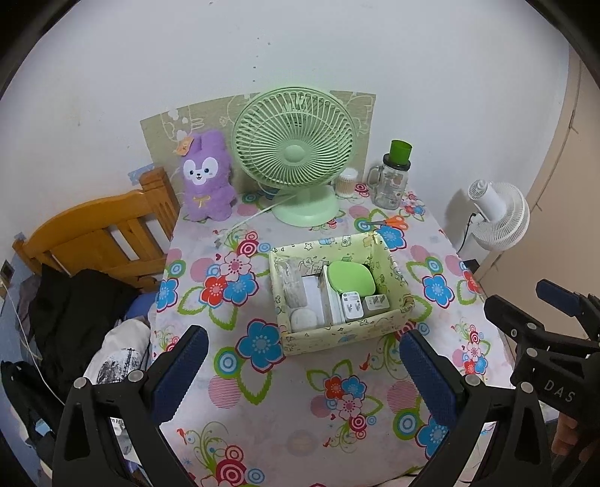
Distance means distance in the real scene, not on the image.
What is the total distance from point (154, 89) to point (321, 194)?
52.3cm

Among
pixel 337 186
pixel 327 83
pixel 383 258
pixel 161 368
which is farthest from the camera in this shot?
pixel 337 186

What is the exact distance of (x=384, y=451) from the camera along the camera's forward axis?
0.822 feet

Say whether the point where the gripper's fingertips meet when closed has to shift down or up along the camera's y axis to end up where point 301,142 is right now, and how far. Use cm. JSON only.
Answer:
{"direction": "up", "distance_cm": 22.6}

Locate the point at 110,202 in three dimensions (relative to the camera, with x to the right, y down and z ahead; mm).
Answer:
(-567, -175, 485)

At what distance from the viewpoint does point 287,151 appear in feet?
1.139

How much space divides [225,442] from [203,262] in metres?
0.369

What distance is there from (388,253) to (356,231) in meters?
0.182

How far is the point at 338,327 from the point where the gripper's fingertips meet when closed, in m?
0.176

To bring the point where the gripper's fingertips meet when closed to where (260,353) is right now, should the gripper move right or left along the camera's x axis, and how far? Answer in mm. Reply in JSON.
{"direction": "left", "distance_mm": 70}

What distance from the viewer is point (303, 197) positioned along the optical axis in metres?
0.557

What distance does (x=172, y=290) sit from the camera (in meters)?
0.434

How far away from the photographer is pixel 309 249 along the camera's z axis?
1.262 ft

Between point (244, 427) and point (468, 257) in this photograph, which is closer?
point (244, 427)

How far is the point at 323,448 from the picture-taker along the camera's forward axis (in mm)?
263

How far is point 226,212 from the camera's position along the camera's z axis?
0.558 m

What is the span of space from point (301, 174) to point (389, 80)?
38.7cm

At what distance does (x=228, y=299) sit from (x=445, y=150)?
80.3cm

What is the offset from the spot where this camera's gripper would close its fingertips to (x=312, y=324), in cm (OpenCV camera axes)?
(1.7, 6.9, 23.6)

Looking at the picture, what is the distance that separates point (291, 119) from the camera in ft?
1.000

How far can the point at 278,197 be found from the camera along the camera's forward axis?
590mm

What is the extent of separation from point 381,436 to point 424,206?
61.2 centimetres

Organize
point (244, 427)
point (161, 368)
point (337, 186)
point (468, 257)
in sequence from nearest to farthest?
1. point (161, 368)
2. point (244, 427)
3. point (337, 186)
4. point (468, 257)

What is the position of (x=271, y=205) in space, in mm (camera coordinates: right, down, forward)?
(-83, -150, 599)

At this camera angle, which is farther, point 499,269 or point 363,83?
point 499,269

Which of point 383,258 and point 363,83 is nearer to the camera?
point 383,258

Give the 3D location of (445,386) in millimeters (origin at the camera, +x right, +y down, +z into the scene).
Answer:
(52, 46, 63)
